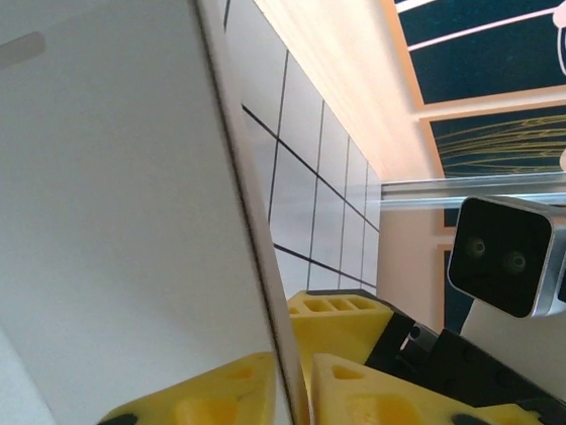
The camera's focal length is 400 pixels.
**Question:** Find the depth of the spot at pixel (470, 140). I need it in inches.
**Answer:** 21.9

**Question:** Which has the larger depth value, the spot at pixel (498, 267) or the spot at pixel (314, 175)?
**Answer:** spot at pixel (314, 175)

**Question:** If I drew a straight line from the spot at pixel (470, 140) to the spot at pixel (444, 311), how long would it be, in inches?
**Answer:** 11.7

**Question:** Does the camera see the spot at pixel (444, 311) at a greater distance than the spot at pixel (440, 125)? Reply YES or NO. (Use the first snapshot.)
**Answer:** YES

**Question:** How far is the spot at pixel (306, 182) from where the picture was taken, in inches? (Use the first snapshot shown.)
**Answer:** 17.4

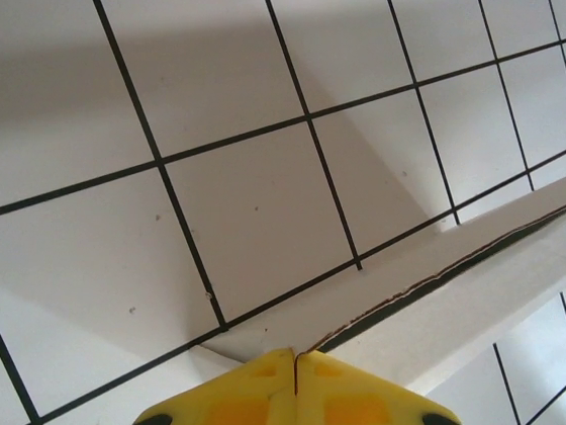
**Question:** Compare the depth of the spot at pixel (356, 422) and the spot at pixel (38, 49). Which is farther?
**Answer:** spot at pixel (38, 49)

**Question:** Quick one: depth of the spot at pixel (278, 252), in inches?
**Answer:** 9.7

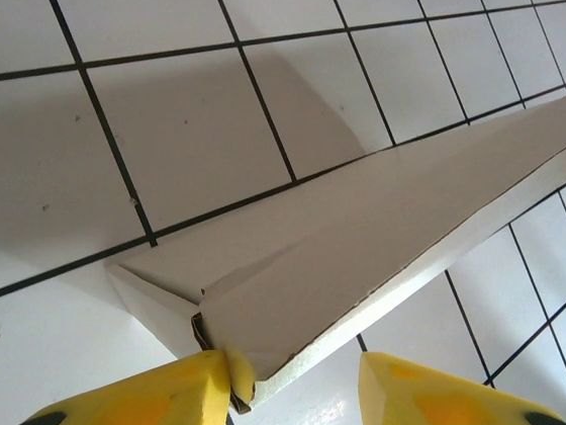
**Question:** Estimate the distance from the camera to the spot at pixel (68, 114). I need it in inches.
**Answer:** 8.3

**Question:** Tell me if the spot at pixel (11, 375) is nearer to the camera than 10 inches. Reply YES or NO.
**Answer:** YES

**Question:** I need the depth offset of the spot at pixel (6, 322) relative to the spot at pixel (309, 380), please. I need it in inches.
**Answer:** -2.4

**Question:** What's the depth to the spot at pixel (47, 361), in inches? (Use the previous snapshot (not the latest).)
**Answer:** 7.5

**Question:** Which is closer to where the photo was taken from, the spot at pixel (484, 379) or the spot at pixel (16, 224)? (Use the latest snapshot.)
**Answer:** spot at pixel (16, 224)

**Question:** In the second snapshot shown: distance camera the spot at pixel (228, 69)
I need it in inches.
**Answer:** 9.5

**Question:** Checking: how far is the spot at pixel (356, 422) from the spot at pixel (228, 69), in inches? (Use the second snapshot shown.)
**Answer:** 8.4

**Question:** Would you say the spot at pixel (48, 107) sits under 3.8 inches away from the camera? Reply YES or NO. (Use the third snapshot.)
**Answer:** NO

